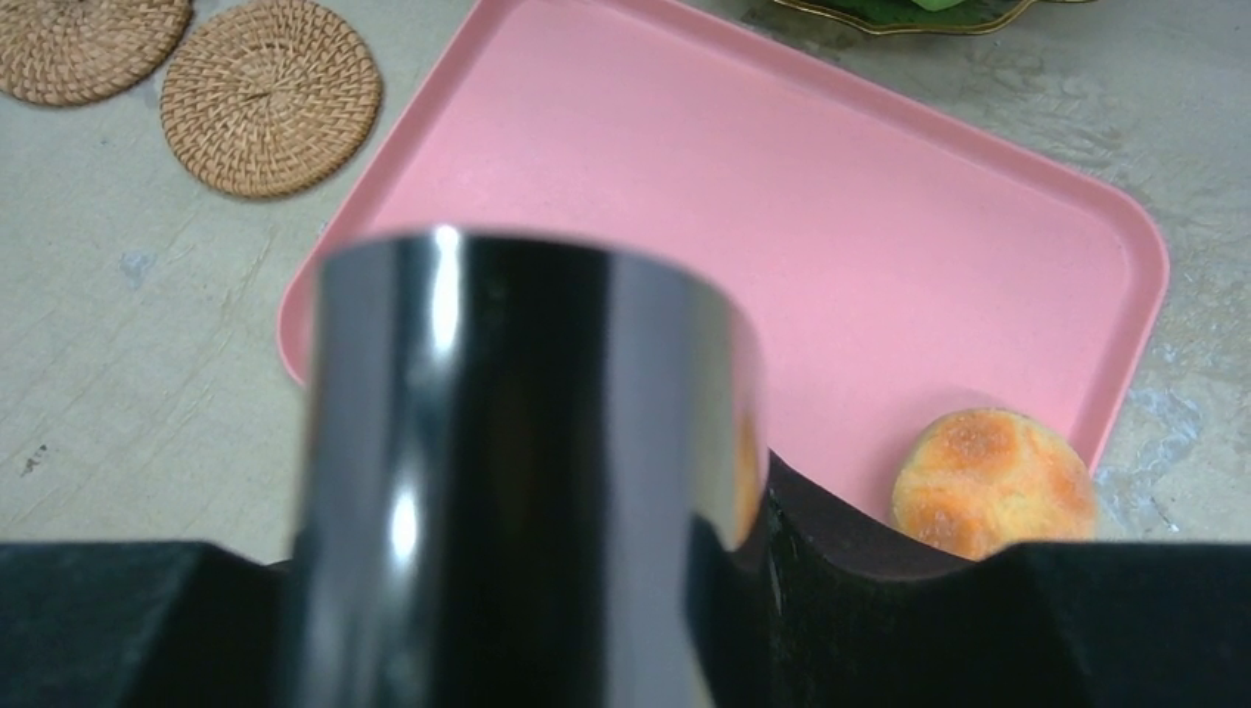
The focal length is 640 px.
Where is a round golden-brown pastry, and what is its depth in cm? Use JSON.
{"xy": [992, 486], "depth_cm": 20.5}
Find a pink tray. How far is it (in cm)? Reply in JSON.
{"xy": [944, 273], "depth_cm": 25.6}
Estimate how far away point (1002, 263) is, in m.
0.26
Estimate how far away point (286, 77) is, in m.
0.29
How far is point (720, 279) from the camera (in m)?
0.26
